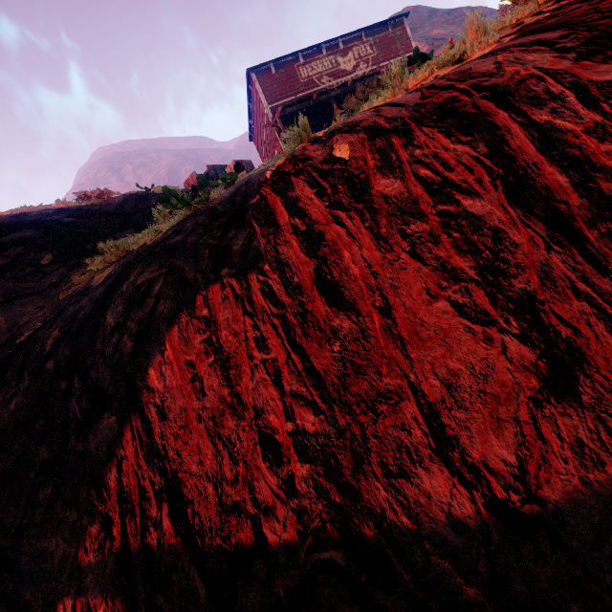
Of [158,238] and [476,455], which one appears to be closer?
[476,455]

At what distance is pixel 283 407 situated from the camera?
2.19 metres

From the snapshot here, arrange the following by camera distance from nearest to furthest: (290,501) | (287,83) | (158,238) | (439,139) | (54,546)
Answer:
(290,501) < (439,139) < (54,546) < (158,238) < (287,83)

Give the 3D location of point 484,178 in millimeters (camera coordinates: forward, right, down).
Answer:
(2057, 1199, -858)

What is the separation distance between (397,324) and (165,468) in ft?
6.97

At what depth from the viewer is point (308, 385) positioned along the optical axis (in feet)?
7.06

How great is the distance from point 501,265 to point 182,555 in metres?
2.94

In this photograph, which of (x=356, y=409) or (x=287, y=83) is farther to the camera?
(x=287, y=83)

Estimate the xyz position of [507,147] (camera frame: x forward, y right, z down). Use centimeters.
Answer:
(208, 137, -108)

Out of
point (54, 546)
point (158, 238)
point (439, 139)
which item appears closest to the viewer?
point (439, 139)

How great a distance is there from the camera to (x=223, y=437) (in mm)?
2305

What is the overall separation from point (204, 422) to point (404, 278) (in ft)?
6.15

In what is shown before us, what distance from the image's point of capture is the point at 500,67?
2.34 metres

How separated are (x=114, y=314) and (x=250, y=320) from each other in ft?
6.17

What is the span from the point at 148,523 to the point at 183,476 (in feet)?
1.58

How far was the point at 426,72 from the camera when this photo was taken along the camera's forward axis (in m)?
3.85

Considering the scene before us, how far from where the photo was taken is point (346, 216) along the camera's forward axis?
2.42 metres

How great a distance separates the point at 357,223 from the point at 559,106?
1.52 meters

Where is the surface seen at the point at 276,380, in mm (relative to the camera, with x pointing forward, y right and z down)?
(2264, -216, 548)

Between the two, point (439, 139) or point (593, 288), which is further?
point (439, 139)

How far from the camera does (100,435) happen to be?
279 cm

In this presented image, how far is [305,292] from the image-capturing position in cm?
237

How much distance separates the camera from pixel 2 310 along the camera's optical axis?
5.01m
